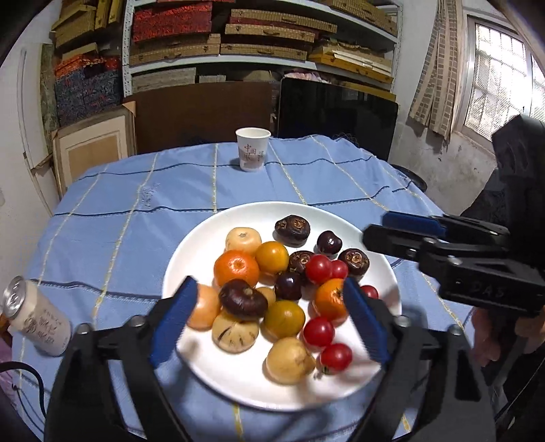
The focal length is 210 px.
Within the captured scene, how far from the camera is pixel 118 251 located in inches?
9.61

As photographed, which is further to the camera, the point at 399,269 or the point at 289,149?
the point at 289,149

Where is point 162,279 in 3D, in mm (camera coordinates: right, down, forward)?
(-129, 67, 224)

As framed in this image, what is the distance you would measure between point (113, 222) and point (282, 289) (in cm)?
29.6

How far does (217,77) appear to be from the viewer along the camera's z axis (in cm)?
98.6

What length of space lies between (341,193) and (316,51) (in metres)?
1.238

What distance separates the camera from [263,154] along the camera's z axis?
422 mm

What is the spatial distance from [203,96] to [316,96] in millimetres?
667

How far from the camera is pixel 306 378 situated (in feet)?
0.489

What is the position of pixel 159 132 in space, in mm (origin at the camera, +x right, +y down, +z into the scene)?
(-631, -532, 1005)

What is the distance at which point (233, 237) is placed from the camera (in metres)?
0.234

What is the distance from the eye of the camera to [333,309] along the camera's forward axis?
179 millimetres

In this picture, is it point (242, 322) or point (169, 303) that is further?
point (242, 322)

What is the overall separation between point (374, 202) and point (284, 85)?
3.200ft

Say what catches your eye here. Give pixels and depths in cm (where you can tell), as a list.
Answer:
- pale drink can (35, 316)
- white paper cup (253, 148): 40.2 cm
- white plate (191, 255): 22.3 cm

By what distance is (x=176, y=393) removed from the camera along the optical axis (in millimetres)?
130

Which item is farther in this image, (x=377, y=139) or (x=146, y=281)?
(x=377, y=139)

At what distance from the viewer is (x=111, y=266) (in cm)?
22.3
